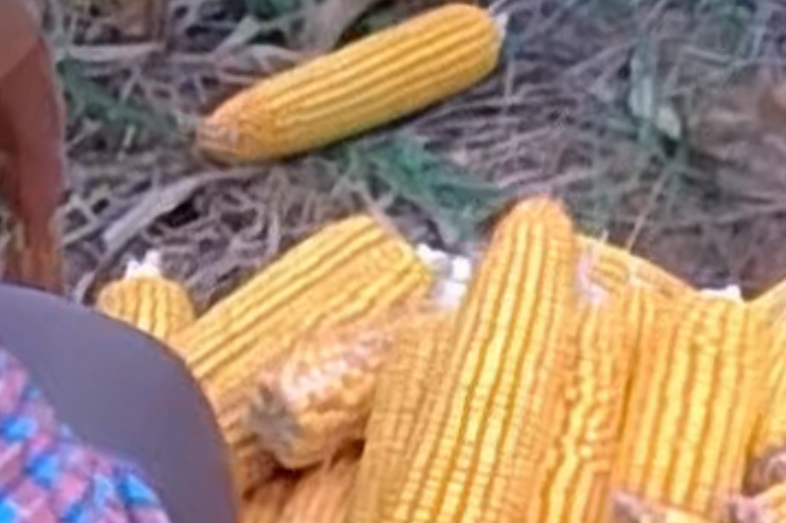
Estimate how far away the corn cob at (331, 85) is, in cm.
110.4
